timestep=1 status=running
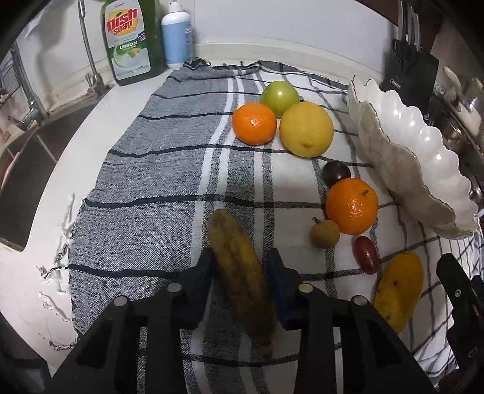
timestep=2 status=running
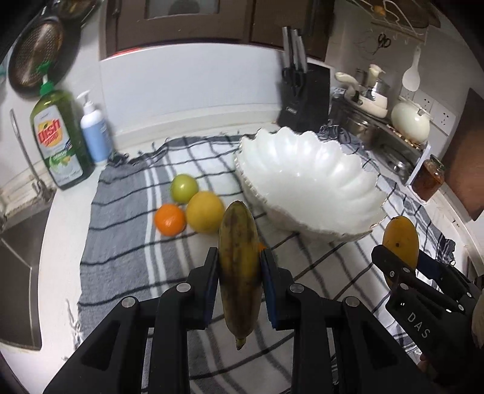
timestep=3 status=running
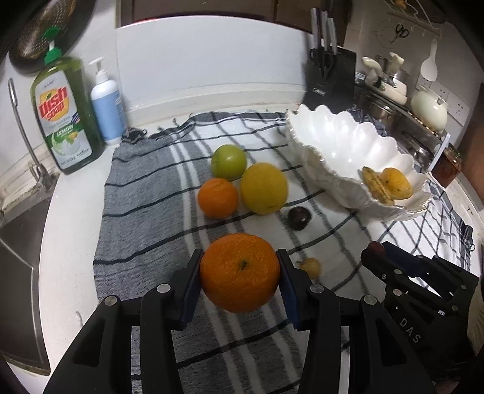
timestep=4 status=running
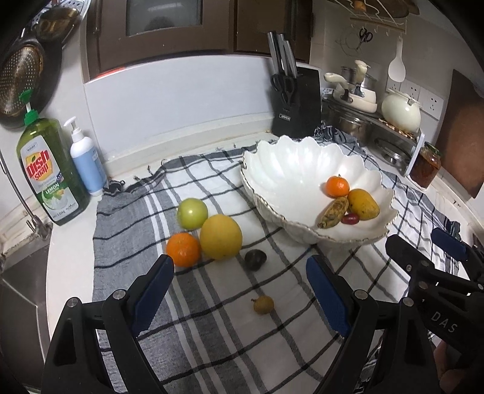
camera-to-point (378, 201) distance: 27.9 cm
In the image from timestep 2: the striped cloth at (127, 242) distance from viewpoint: 23.6 cm
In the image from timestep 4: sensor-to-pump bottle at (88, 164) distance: 28.2 cm
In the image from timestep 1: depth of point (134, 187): 15.1 cm
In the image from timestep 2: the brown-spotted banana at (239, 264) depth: 9.9 cm
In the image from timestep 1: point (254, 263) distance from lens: 10.4 cm
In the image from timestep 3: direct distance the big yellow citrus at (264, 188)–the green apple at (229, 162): 6.3 cm
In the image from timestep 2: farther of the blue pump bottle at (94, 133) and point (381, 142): point (381, 142)
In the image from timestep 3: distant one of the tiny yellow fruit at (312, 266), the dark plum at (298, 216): the dark plum
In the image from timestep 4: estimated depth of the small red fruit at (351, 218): 27.3 cm
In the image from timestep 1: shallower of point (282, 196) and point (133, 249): point (133, 249)
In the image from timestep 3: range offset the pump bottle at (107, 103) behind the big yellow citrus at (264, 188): 5.0 cm
